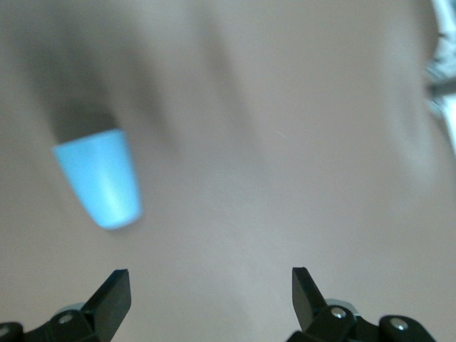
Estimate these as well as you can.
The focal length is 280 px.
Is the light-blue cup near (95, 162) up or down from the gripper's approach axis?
up
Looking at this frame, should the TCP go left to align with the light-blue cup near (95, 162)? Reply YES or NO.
YES
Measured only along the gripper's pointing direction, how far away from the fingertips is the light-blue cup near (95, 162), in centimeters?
approximately 15 cm
